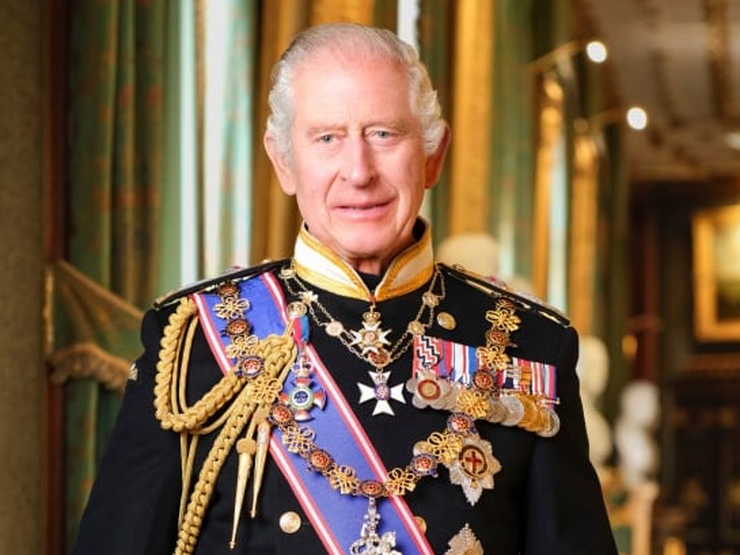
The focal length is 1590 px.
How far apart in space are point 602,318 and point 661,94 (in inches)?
112

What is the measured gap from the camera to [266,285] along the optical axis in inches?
105

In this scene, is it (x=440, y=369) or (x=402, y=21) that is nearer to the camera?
(x=440, y=369)

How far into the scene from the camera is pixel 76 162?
452cm

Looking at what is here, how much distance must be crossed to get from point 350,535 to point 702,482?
58.3 feet

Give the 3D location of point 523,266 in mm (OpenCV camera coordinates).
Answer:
(1026, -73, 10655)

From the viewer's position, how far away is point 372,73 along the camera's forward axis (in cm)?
250

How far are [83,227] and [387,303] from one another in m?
2.05

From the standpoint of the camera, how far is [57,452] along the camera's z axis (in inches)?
175

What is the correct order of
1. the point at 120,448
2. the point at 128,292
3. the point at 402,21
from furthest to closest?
the point at 402,21
the point at 128,292
the point at 120,448

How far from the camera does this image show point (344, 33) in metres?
2.54

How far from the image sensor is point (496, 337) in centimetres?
263

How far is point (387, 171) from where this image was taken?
2.49 m

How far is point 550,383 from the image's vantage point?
2613mm

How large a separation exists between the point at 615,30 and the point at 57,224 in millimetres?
10128

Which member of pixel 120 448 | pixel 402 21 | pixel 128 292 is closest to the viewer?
pixel 120 448

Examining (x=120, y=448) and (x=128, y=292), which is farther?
(x=128, y=292)

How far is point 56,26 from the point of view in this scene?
4.57 metres

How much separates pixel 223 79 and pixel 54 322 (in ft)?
3.72

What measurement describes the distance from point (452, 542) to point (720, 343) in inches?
722

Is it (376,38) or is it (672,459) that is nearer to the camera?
(376,38)

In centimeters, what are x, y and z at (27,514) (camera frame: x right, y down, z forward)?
(-95, 66, 440)

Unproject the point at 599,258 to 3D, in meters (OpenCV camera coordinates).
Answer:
(2.17, -0.18, 15.06)
